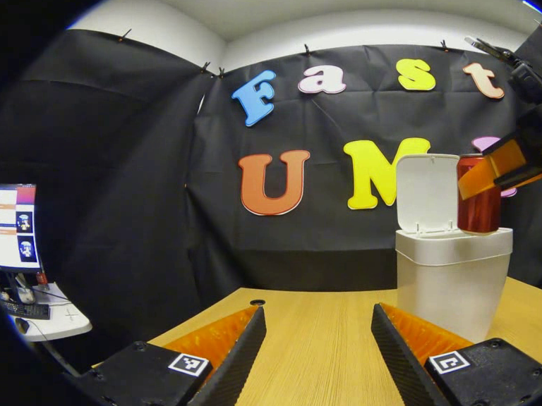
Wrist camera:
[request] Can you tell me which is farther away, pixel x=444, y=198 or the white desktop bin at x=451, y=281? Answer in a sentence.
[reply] Of pixel x=444, y=198 and the white desktop bin at x=451, y=281, the one sitting further away is pixel x=444, y=198.
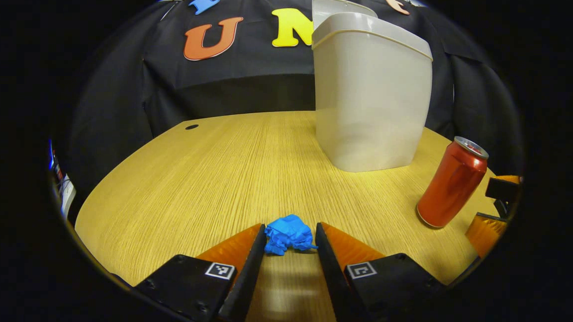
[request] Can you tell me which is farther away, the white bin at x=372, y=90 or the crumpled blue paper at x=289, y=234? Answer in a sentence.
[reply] Of the white bin at x=372, y=90 and the crumpled blue paper at x=289, y=234, the one sitting further away is the white bin.
